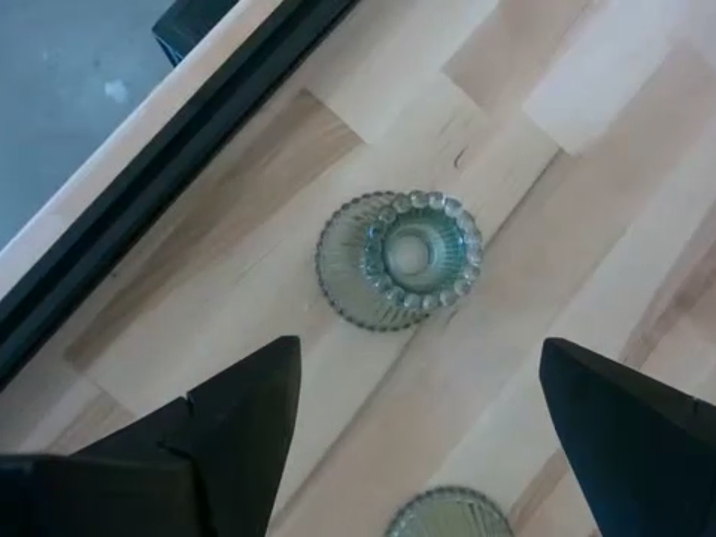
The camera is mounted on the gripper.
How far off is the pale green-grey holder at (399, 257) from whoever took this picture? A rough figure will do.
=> 16 cm
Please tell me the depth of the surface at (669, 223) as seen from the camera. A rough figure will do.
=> 26 cm
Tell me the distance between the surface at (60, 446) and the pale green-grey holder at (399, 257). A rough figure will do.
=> 19 cm
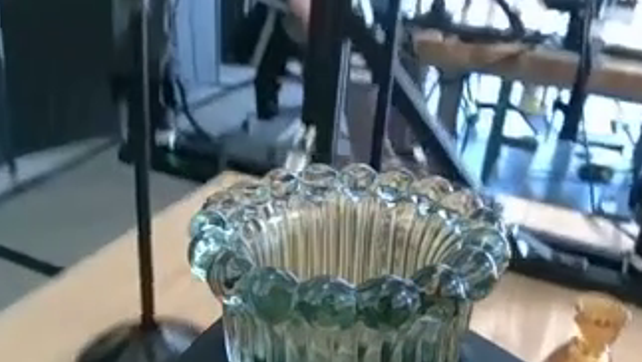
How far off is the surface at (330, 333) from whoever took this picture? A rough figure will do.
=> 7 cm
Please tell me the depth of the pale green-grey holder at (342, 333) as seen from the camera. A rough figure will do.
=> 7 cm
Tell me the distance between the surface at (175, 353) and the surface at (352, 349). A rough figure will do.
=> 21 cm
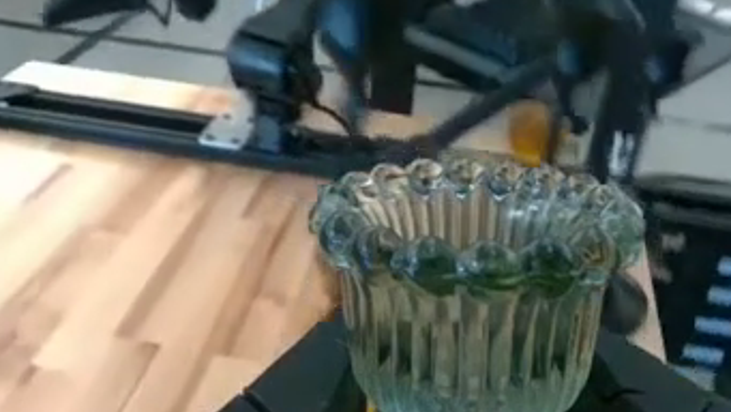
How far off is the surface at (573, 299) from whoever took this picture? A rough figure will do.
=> 8 cm
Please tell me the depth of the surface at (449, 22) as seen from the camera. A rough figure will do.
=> 98 cm
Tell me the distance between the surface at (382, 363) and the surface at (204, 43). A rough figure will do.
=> 332 cm
